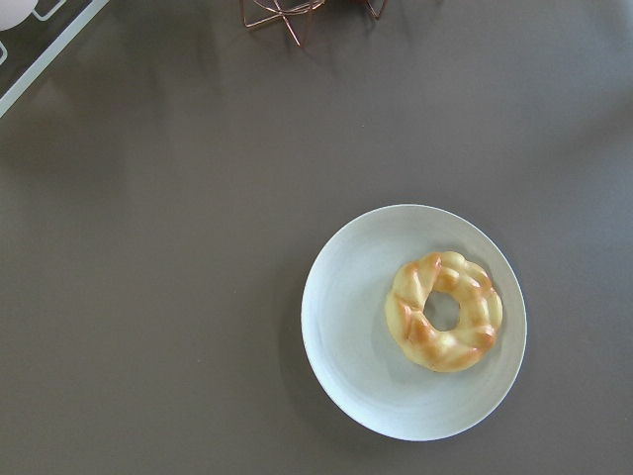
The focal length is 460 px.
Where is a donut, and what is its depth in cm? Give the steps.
Position in the image: (451, 350)
Edge pixels: (417, 260), (470, 365)
Apparent size = sqrt((470 - 417)^2 + (365 - 260)^2) = 118 px
Physical size: about 10.0 cm
Depth = focal length * physical size / apparent size = 460 * 10.0 / 118 = 39.0 cm
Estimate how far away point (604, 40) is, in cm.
50.8
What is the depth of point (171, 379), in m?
0.379
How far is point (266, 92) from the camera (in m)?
0.443
